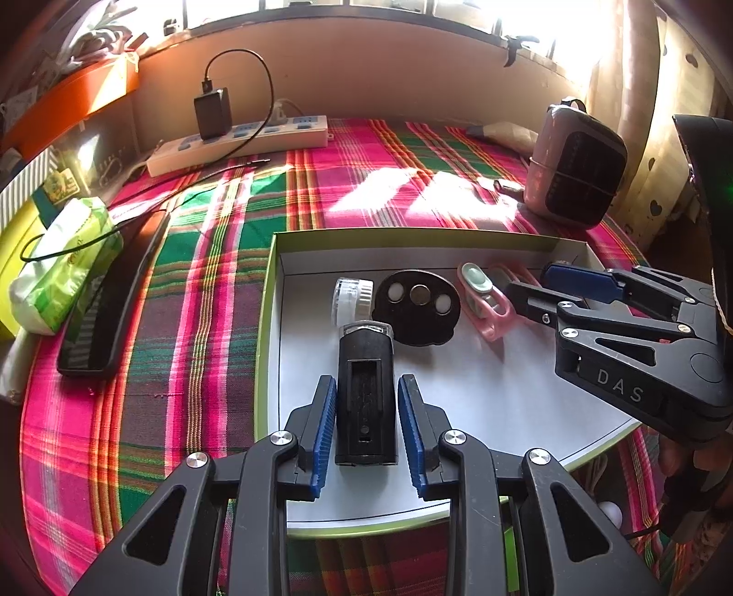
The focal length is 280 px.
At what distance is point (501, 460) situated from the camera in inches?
2.75

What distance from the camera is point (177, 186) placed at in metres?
0.253

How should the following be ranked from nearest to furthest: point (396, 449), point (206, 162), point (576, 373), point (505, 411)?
point (576, 373) → point (396, 449) → point (505, 411) → point (206, 162)

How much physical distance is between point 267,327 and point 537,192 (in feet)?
0.927

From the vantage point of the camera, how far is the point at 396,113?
1.370 ft

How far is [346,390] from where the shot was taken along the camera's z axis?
0.377 ft

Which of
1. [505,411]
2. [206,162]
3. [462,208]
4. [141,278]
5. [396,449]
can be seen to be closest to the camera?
[396,449]

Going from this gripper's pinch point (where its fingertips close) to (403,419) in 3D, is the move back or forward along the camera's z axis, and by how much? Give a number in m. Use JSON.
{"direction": "back", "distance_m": 0.031}

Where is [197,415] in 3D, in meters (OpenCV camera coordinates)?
(-0.088, 0.054, 0.122)

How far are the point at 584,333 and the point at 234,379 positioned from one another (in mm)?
162

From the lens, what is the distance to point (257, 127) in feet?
0.973

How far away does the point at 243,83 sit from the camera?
32.5 centimetres

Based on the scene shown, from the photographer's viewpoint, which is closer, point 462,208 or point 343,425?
point 343,425

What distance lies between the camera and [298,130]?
288 millimetres

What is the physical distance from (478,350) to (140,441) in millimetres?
203

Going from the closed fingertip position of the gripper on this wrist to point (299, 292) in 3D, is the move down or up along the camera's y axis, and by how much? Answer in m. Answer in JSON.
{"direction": "up", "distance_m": 0.046}

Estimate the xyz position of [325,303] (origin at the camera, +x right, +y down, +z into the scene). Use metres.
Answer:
(-0.024, -0.005, 0.166)

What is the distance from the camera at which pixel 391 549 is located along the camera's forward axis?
3.68 inches

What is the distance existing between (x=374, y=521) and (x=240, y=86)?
1.865 ft

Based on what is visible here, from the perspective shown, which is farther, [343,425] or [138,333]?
[138,333]

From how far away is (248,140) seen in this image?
27.6 centimetres

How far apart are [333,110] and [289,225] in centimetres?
34.1

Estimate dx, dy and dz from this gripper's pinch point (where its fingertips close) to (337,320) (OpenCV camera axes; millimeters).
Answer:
(-14, -30, 10)

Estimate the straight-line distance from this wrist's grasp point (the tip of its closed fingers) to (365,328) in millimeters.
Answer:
27

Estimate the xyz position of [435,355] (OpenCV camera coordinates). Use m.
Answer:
(0.038, 0.024, 0.152)

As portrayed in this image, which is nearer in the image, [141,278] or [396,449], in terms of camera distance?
[396,449]

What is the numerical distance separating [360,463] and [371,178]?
254mm
